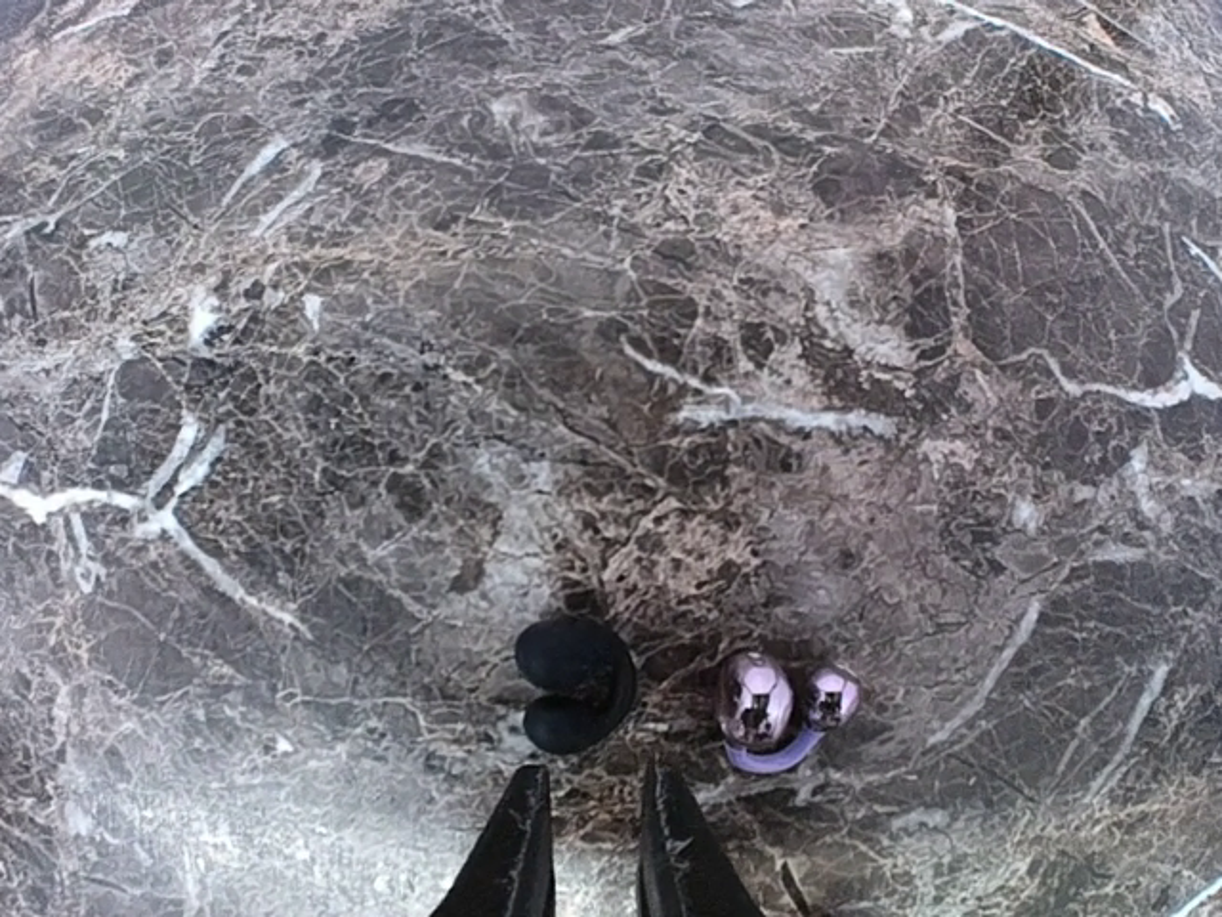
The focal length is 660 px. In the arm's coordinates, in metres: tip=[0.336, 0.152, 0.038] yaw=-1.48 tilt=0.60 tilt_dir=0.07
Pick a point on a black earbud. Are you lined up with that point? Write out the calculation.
Black earbud: pixel (569, 658)
Where the gripper would land if it went straight down: (594, 753)
Offset right in the image ≈ -0.004 m
Offset up in the image ≈ 0.019 m
Image right, in the arm's axes = (cos(yaw), sin(yaw)) = (cos(-1.48), sin(-1.48)) = (0.091, -0.996)
Image up, in the arm's axes = (-sin(yaw), cos(yaw)) = (0.996, 0.091)
Move = offset right · image right + offset up · image up = -0.004 · (0.091, -0.996) + 0.019 · (0.996, 0.091) = (0.019, 0.006) m
Target = tip + move = (0.336, 0.152) + (0.019, 0.006) = (0.355, 0.158) m
Length of the move = √(0.019² + 0.006²) = 0.01992 m
Lined up (within 0.02 m)? 0.01992 < 0.02, so yes
